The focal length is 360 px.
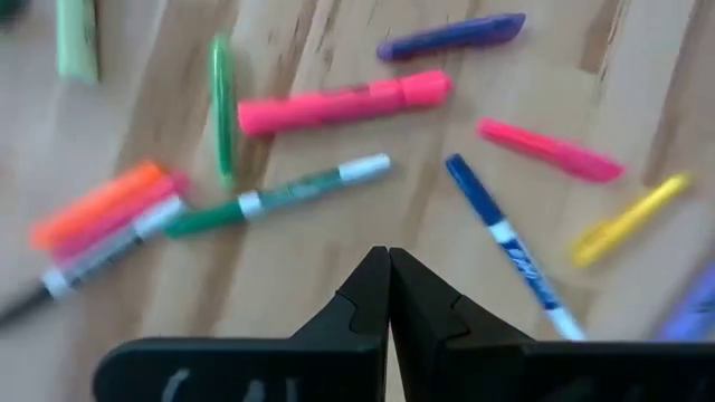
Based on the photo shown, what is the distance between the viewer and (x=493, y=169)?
0.218 metres

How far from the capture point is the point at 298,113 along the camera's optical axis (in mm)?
203

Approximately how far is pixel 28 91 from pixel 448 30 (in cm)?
25.4

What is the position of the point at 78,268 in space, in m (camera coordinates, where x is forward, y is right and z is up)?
(0.209, -0.164, -0.037)

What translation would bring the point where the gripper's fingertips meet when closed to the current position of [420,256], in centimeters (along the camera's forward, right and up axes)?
(10.8, 2.6, -1.2)

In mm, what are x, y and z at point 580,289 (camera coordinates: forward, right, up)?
(218, 134, -51)

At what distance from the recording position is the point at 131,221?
210mm

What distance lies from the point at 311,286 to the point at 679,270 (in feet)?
0.737

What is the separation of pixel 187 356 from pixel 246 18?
9.04 inches

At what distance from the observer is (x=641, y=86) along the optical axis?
0.720 feet

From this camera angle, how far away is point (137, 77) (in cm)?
21.7

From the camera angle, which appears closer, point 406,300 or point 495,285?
point 406,300

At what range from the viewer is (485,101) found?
0.219 meters

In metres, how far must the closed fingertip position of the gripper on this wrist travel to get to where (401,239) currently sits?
0.109

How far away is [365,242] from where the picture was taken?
0.713 feet

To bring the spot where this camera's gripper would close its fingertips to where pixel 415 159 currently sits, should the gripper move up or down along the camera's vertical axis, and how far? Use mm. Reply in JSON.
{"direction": "up", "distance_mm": 47}

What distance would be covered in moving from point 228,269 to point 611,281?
0.762ft

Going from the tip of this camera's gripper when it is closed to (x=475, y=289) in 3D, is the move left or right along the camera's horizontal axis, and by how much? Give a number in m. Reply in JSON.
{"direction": "right", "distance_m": 0.059}

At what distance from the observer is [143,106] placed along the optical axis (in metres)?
0.216

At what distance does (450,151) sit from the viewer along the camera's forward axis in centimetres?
21.8

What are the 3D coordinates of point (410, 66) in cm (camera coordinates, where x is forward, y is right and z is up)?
(21.8, 3.0, 8.4)

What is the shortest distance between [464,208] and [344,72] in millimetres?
109

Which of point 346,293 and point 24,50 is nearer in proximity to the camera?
point 346,293

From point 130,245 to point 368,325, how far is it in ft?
0.671
